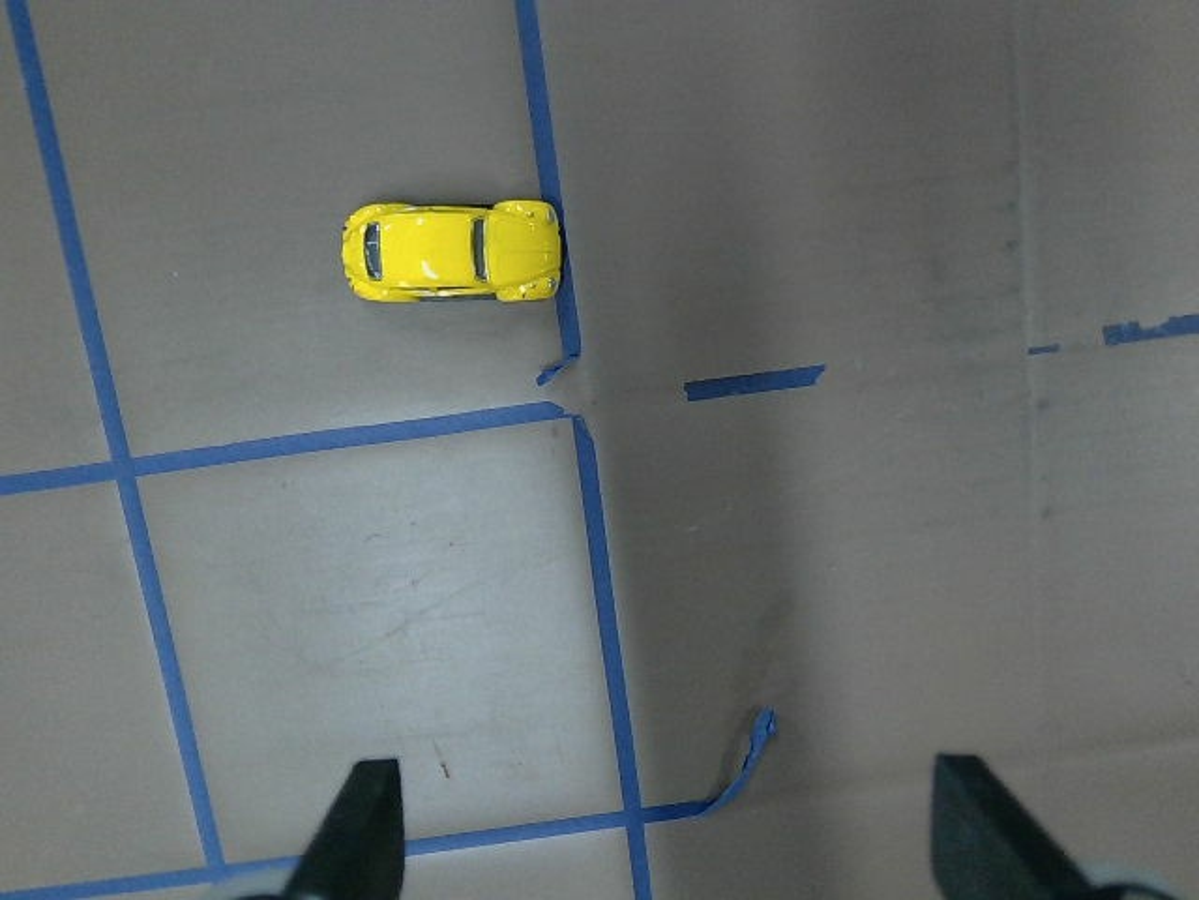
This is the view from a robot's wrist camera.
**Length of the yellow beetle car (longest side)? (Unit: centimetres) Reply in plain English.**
I'd put the yellow beetle car at 10.4 cm.

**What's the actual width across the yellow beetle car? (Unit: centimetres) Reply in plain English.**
I'd say 4.2 cm.

